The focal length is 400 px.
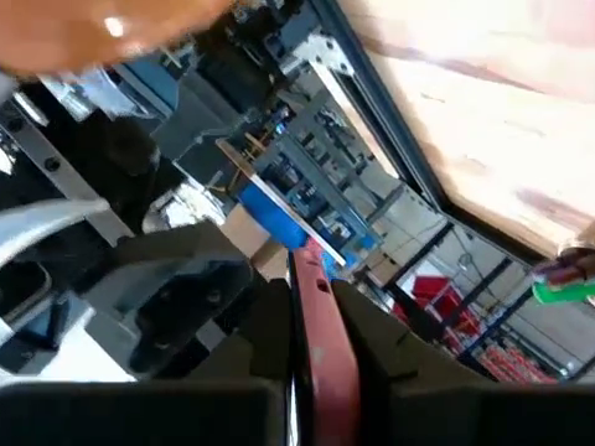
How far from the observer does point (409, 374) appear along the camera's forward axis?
6.0 centimetres

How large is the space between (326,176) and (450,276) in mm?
1935

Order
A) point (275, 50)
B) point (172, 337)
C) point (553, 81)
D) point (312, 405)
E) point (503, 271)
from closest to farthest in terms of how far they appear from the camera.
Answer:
point (312, 405) < point (172, 337) < point (553, 81) < point (275, 50) < point (503, 271)

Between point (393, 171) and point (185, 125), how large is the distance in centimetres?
36.9

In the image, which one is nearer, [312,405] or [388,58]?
[312,405]

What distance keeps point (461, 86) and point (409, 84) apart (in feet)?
0.27

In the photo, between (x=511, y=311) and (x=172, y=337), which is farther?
(x=511, y=311)

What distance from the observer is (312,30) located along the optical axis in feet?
1.39

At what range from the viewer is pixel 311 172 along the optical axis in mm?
3007

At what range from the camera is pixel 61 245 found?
16.6 centimetres

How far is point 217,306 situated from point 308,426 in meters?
0.09

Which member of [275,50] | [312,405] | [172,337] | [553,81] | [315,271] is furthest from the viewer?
[275,50]

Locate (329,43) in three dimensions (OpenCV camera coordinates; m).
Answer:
(0.033, -0.193, 0.435)

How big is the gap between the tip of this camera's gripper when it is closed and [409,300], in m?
2.88

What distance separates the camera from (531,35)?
25.6 centimetres

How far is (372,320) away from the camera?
80mm

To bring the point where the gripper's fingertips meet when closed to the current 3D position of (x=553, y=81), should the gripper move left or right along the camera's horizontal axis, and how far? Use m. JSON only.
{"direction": "right", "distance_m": 0.163}

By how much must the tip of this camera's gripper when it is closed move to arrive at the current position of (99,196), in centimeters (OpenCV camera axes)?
(-8.5, -3.1, 5.1)

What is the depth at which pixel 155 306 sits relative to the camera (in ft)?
0.48

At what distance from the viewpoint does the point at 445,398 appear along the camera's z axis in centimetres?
4.8

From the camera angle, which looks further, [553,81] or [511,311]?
[511,311]

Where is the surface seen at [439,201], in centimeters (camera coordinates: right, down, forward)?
(21.2, -3.2, 61.5)

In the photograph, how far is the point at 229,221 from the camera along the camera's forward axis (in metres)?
3.05

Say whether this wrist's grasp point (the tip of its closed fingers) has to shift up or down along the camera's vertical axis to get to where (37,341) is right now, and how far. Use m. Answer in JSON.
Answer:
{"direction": "down", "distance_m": 0.047}

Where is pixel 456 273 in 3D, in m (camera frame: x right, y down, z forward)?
(1.594, 0.505, 4.123)

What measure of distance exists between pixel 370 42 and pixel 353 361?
0.41 metres

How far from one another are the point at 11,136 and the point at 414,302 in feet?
9.41
